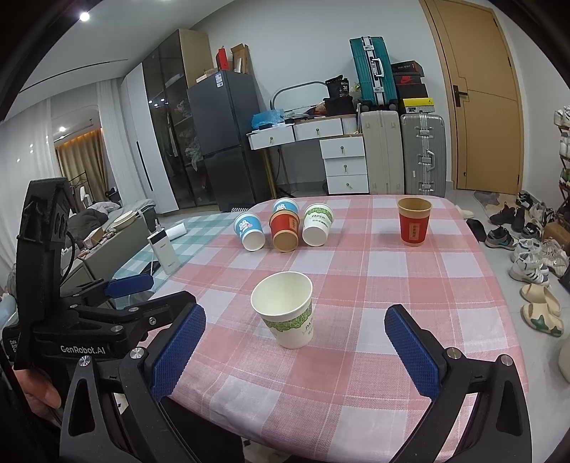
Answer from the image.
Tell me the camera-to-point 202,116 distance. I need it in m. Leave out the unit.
1.77

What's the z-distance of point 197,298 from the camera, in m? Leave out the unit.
0.40

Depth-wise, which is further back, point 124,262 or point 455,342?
point 124,262

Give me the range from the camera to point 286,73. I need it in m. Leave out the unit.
1.71

